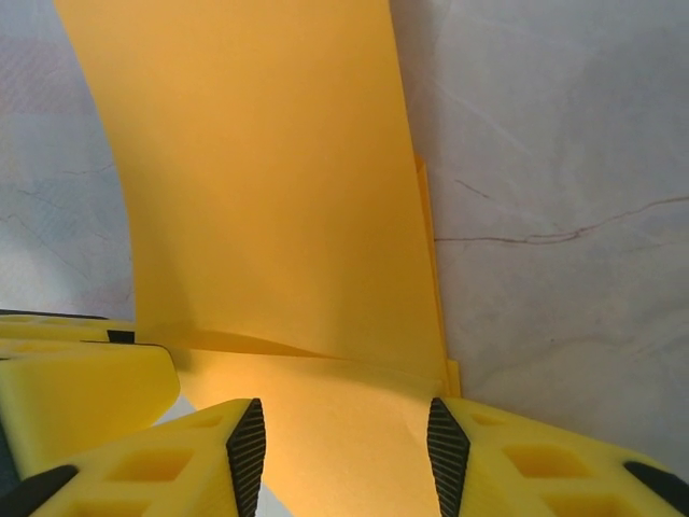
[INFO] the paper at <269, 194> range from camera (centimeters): 10.1
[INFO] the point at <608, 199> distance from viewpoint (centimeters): 6.5
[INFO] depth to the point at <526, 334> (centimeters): 7.8
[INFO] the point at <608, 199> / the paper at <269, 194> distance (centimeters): 6.9
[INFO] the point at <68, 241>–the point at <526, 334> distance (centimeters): 17.4
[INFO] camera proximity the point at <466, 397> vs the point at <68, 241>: point at <466, 397>
